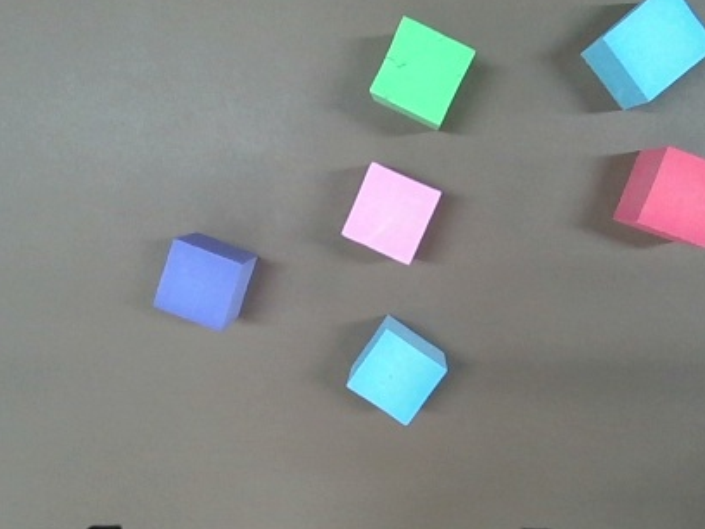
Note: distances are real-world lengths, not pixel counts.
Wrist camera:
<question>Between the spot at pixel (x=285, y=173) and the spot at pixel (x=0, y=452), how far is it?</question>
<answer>38.7 centimeters</answer>
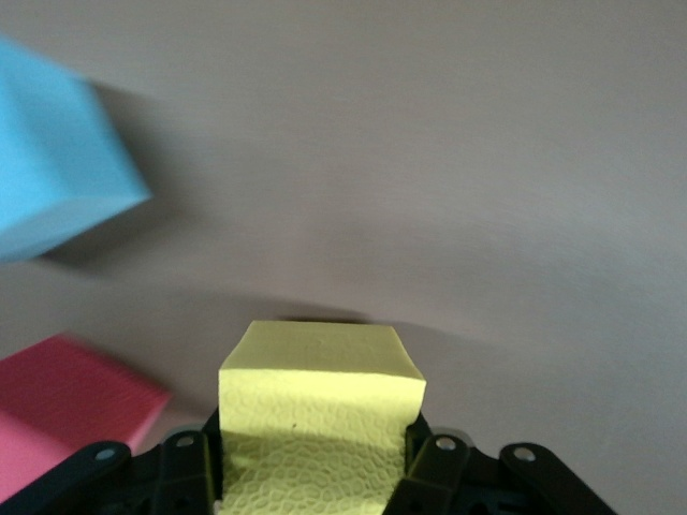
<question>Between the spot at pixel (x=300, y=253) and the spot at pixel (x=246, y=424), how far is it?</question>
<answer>9.4 centimeters</answer>
